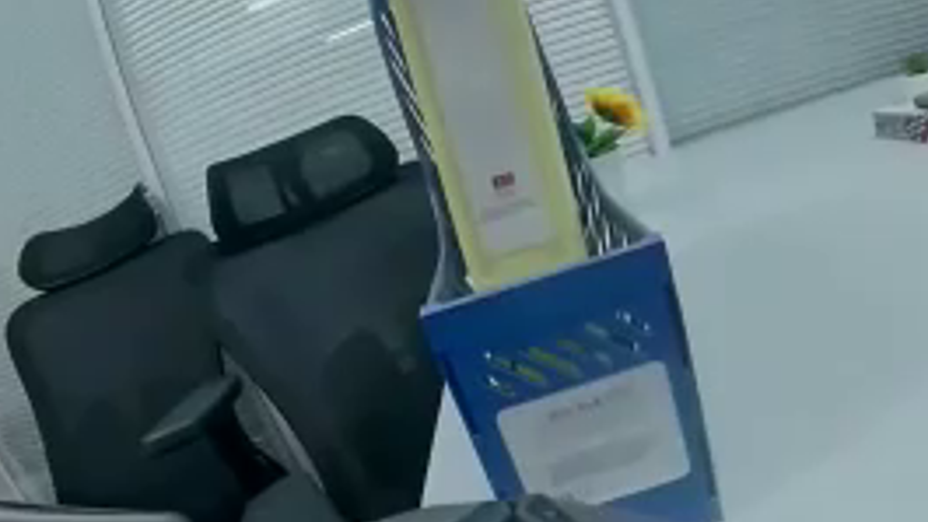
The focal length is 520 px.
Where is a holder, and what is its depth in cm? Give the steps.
Pixel: (572, 387)
Edge pixels: (466, 434), (694, 377)
Span in pixels = sqrt((694 - 466)^2 + (434 - 377)^2) = 235 px
Real span ≈ 8.1 cm
Distance = focal length * real span / span in pixels = 520 * 8.1 / 235 = 17.9 cm
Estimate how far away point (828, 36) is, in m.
1.021
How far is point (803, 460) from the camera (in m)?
0.210
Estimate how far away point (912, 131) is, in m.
0.556
